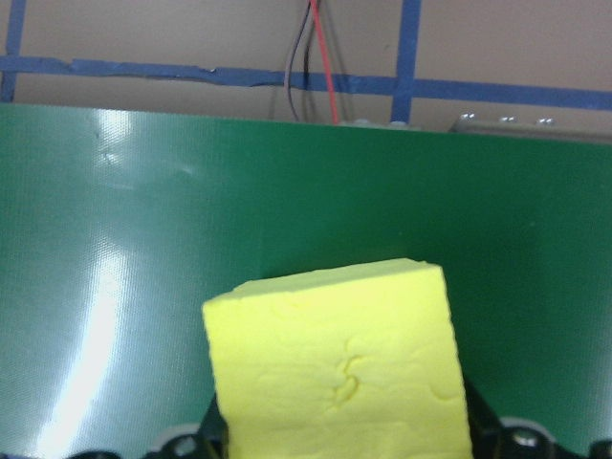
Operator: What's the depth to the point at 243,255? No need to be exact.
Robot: 18 centimetres.
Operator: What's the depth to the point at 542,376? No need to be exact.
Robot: 16 centimetres.
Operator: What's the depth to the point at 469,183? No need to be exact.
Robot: 16 centimetres.
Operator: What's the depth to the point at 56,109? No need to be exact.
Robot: 19 centimetres.
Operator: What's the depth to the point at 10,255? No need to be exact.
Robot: 19 centimetres.
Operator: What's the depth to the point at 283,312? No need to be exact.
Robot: 13 centimetres.
